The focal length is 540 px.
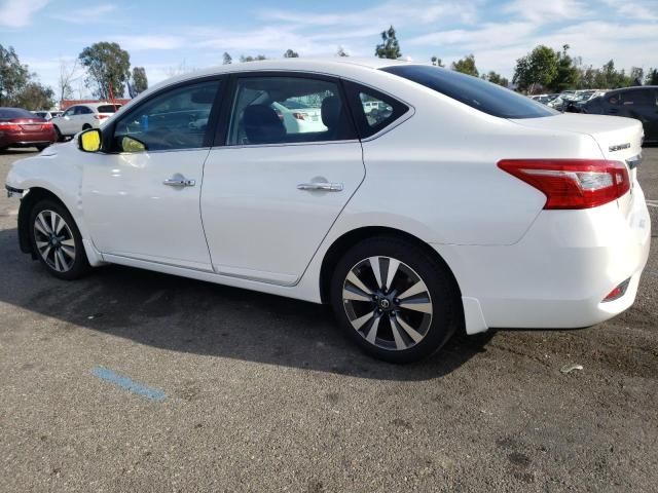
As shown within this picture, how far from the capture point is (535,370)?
2941 mm

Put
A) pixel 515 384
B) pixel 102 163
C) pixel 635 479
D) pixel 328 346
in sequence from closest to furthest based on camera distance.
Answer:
pixel 635 479, pixel 515 384, pixel 328 346, pixel 102 163

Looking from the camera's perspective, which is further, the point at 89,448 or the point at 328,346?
the point at 328,346

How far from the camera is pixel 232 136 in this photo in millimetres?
3377

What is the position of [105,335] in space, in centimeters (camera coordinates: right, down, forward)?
(-145, 58, 353)

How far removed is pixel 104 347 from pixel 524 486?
2.50m

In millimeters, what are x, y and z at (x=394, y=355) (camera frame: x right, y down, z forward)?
(359, 602, 2990)

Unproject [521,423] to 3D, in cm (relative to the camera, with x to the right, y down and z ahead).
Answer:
(88, 81, 248)

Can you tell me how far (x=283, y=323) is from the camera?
3662mm

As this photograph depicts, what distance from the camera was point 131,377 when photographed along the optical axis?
298cm

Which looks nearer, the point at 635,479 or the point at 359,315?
the point at 635,479

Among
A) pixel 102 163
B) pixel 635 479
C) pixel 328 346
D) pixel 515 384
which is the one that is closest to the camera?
pixel 635 479

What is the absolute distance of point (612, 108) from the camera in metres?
13.7

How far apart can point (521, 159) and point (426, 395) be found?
1235 millimetres

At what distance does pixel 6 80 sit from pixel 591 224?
68.6 metres

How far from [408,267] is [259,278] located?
3.31 feet

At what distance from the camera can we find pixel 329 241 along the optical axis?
9.77ft

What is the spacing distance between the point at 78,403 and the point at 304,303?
1.72 meters

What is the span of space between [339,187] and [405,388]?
1.10 metres

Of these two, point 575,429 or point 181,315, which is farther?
point 181,315

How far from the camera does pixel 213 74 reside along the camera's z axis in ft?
11.6

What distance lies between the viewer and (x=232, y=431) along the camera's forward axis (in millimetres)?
2473

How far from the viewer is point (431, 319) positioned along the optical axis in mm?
2812
